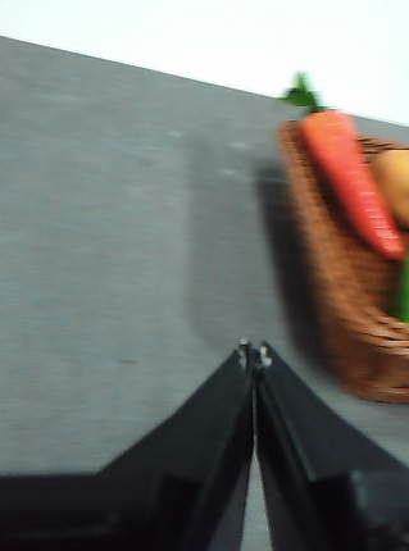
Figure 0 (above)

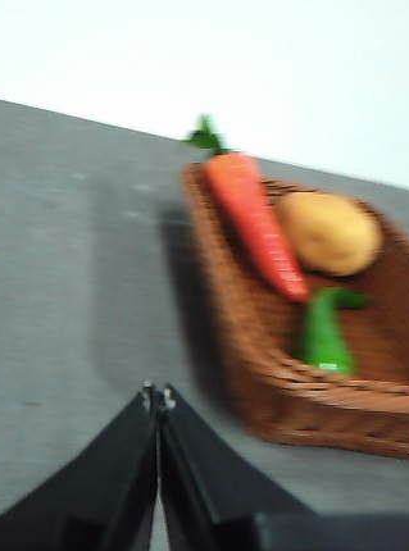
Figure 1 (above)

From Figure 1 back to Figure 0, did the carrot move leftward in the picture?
No.

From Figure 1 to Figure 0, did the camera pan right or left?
Left.

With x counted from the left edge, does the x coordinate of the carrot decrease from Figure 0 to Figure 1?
Yes.

